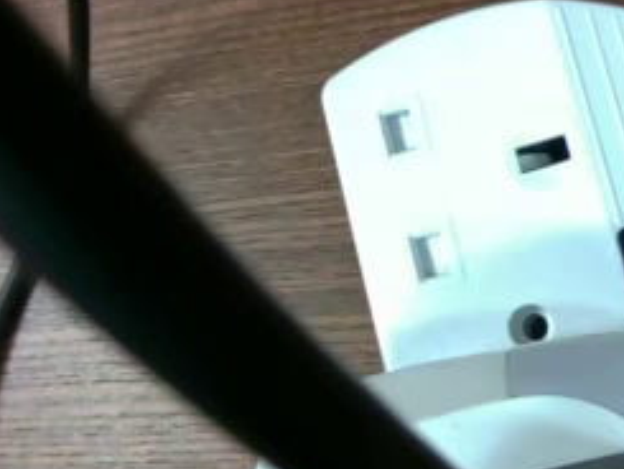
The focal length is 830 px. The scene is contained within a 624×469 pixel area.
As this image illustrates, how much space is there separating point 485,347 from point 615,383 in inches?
1.49

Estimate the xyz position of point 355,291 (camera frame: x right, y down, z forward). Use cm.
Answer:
(0.9, 1.2, 17.0)

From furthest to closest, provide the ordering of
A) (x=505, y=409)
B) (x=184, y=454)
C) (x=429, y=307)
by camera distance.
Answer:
(x=184, y=454)
(x=429, y=307)
(x=505, y=409)

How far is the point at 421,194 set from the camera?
13.9cm

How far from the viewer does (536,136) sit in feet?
0.434

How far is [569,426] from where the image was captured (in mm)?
94

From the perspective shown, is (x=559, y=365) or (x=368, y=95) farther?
(x=368, y=95)

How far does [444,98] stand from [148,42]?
0.275 feet

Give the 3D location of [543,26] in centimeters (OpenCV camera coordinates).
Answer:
(3.9, -3.5, 13.4)

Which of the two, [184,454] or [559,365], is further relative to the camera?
[184,454]

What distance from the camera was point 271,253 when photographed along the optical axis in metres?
0.179

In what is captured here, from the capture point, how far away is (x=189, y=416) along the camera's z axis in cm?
18.2

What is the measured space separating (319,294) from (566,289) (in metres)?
0.060

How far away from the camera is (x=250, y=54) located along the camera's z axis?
18.6 centimetres

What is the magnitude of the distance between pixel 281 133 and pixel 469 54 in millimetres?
55

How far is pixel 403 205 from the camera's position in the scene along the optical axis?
0.140 m

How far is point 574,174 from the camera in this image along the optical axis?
12.9 cm

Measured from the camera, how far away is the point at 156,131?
0.193 meters

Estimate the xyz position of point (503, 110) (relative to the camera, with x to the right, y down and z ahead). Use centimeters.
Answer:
(3.2, -2.1, 13.5)

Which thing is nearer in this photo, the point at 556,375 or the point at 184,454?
the point at 556,375

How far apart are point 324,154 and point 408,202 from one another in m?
0.041

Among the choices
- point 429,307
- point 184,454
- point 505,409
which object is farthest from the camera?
point 184,454
